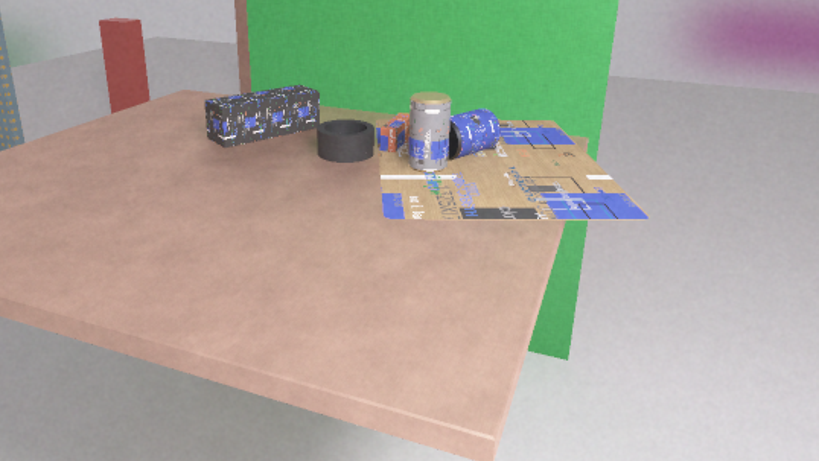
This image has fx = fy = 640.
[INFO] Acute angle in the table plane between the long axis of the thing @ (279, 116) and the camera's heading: 47 degrees
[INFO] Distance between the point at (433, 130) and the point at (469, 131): 9.2 centimetres
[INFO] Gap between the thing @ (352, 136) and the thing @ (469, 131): 9.8 centimetres
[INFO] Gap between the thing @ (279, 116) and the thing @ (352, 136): 10.5 centimetres
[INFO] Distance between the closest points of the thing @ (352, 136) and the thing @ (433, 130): 7.2 centimetres
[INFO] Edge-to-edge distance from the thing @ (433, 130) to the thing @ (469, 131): 1.0 centimetres
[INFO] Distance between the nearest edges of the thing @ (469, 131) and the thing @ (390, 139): 5.9 centimetres
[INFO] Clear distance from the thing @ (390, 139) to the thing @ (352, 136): 1.3 centimetres
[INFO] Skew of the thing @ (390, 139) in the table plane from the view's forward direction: 17 degrees
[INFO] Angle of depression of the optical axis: 26 degrees
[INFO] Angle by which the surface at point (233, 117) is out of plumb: 0 degrees
